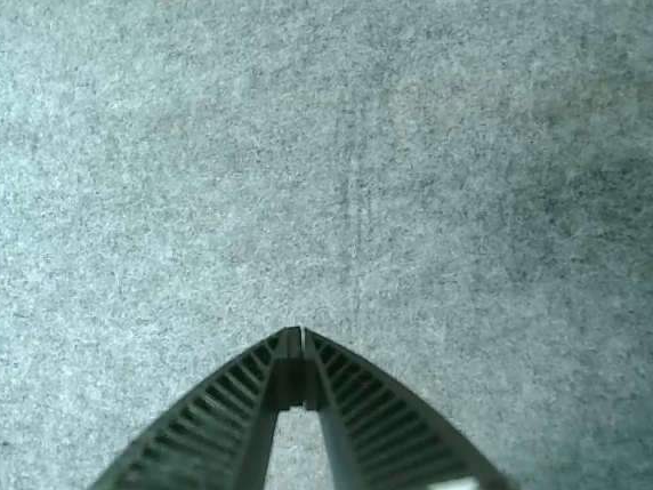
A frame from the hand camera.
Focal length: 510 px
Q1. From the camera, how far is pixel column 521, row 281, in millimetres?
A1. 246 mm

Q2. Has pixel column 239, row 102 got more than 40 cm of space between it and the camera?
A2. no

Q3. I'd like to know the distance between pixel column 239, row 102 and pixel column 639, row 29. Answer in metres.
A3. 0.205 m

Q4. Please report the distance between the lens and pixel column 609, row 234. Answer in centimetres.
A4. 23.8 cm

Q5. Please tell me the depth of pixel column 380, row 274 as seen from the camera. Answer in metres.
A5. 0.266 m

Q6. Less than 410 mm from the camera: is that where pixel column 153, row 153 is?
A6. yes

